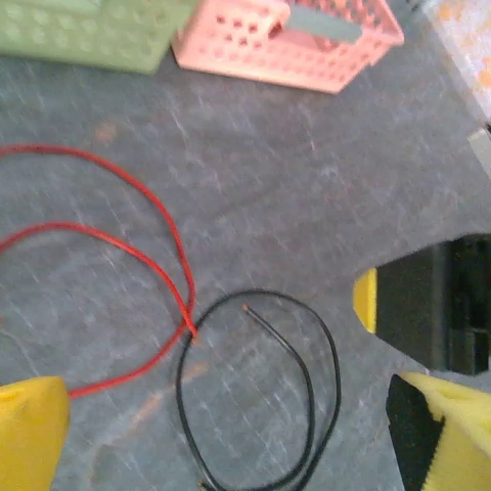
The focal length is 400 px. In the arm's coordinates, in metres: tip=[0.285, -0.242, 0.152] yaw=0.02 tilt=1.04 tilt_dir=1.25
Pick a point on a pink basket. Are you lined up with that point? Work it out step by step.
Pink basket: at (237, 38)
Going straight down, the gripper lands at: (93, 432)
Gap right in the image: about 0.059 m
Gap up in the image: about 0.283 m
Image right, in the arm's axes = (cos(yaw), sin(yaw)) = (cos(0.02), sin(0.02)) = (1.000, 0.020)
Image up, in the arm's axes = (-sin(yaw), cos(yaw)) = (-0.020, 1.000)
Move = gap right * image right + gap up * image up = 0.059 * (1.000, 0.020) + 0.283 * (-0.020, 1.000) = (0.053, 0.284) m
Goal = tip + move = (0.285, -0.242) + (0.053, 0.284) = (0.338, 0.042) m
Distance to move = sqrt(0.053^2 + 0.284^2) = 0.289 m
Lined up (within 0.02 m)? 0.289 >= 0.02, so no
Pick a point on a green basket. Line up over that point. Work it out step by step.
Green basket: at (124, 35)
Going straight down, the gripper lands at: (93, 432)
Gap right in the image: about -0.025 m (measured parallel to the ground, though from here the point appears right of the landing spot)
Gap up in the image: about 0.243 m
Image right, in the arm's axes = (cos(yaw), sin(yaw)) = (cos(0.02), sin(0.02)) = (1.000, 0.020)
Image up, in the arm's axes = (-sin(yaw), cos(yaw)) = (-0.020, 1.000)
Move = gap right * image right + gap up * image up = -0.025 * (1.000, 0.020) + 0.243 * (-0.020, 1.000) = (-0.030, 0.242) m
Goal = tip + move = (0.285, -0.242) + (-0.030, 0.242) = (0.255, 0.000) m
Distance to move = sqrt((-0.030)^2 + 0.242^2) = 0.244 m
Lined up already (within 0.02 m)? 0.244 >= 0.02, so no
